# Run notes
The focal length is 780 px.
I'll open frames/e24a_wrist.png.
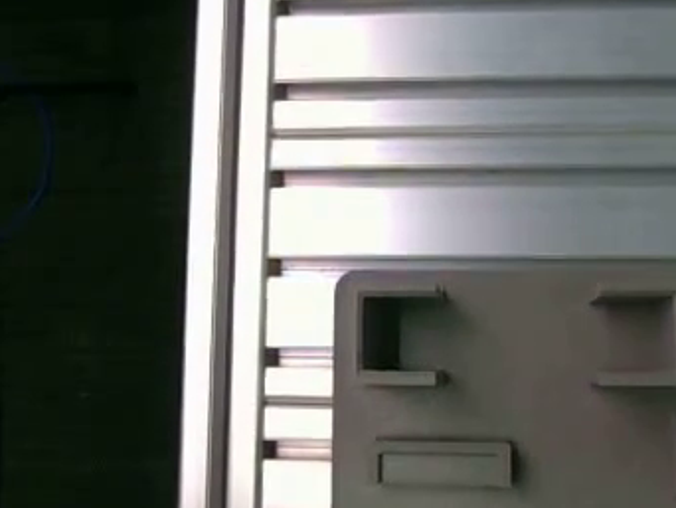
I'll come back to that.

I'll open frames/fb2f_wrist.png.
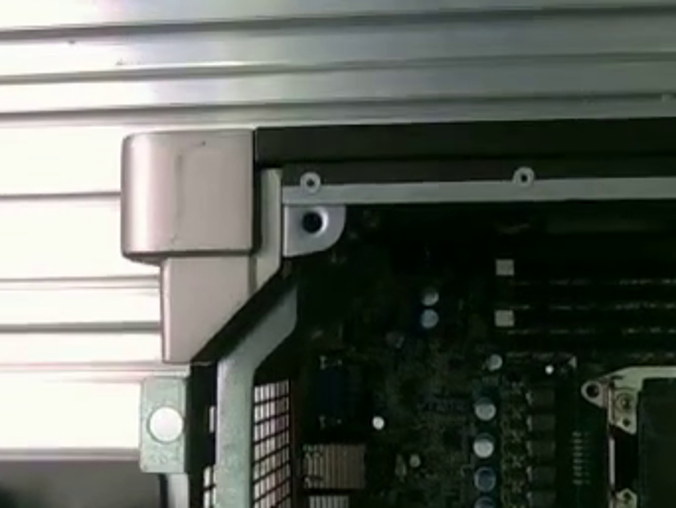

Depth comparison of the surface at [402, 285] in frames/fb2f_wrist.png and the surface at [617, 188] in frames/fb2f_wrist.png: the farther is the surface at [402, 285] in frames/fb2f_wrist.png.
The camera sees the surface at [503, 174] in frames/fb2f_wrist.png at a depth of 0.176 m.
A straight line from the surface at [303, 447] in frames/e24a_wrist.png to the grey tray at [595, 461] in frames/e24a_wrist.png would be 0.124 m long.
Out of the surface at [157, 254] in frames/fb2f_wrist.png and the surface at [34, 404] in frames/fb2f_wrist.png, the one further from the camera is the surface at [34, 404] in frames/fb2f_wrist.png.
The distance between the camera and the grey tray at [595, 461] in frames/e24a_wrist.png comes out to 0.306 m.
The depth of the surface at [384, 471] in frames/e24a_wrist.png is 0.314 m.
